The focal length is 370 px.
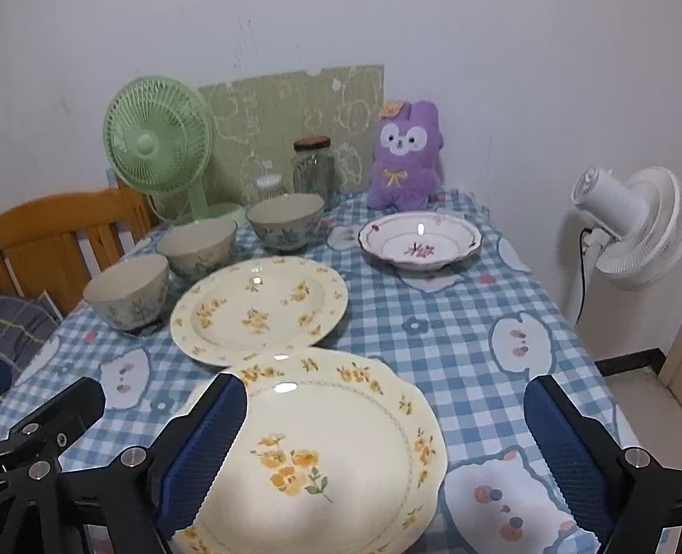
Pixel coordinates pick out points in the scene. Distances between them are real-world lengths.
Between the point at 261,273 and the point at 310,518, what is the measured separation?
0.326 m

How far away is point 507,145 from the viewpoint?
71.7 cm

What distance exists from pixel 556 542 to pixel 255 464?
0.750ft

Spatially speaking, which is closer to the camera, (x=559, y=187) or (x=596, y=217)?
(x=596, y=217)

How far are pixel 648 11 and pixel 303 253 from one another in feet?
3.244

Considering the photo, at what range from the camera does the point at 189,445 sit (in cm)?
7.9

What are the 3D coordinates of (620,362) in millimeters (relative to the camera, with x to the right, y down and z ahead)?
(1008, 321, 1055)

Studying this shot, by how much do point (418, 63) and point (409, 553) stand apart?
76.5cm

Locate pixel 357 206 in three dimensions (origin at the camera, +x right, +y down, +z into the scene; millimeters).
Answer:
(32, -140, 732)

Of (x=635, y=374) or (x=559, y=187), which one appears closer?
(x=559, y=187)

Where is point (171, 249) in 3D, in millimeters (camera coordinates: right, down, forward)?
(-256, -40, 521)

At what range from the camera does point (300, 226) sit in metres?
0.533

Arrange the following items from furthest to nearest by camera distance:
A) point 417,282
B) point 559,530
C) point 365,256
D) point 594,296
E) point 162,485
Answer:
point 594,296
point 365,256
point 417,282
point 559,530
point 162,485

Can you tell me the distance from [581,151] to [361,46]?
1.806 ft

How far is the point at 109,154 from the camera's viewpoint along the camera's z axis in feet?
1.828

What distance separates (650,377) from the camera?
3.338 feet

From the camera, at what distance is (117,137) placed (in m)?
0.526

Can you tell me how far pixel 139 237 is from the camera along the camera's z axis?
82.0cm

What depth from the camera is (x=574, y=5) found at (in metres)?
0.527

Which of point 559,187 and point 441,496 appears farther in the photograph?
point 559,187

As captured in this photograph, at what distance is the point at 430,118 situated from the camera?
2.113ft

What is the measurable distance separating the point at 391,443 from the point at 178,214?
766 mm

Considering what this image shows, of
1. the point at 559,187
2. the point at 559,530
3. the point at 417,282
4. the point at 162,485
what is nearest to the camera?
the point at 162,485
